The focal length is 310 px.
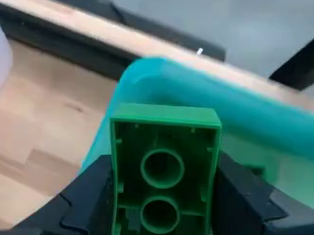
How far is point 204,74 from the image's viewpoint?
168mm

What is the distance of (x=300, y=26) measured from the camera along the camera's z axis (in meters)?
1.136

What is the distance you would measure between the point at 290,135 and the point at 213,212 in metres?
0.129

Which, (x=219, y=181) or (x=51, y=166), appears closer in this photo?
(x=219, y=181)

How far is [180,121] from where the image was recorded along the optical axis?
87 millimetres

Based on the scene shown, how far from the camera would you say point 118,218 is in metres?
0.095

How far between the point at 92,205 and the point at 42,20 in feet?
0.635

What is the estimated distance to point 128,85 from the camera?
172 mm

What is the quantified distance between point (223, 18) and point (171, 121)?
1121mm

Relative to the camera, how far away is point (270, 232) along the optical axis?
59mm

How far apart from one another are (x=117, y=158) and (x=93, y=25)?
167mm

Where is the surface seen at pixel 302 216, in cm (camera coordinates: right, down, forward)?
(3.0, 2.0, 6.6)

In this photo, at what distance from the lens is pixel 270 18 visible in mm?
1136

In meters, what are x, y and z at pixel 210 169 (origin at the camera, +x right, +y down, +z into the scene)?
(0.015, 0.015, 0.089)

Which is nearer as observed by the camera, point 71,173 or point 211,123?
point 211,123

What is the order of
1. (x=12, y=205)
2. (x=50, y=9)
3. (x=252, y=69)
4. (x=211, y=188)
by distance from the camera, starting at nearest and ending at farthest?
(x=211, y=188) < (x=12, y=205) < (x=50, y=9) < (x=252, y=69)

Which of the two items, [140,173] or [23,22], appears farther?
[23,22]

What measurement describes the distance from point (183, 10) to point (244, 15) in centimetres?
21.8

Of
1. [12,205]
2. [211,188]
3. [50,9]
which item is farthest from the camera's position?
[50,9]

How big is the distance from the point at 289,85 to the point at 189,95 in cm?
11.9

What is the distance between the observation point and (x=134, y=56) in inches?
8.66

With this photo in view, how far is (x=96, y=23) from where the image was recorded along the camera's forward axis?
0.234 metres

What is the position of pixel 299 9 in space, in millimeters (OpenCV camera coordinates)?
(505, -389, 1153)
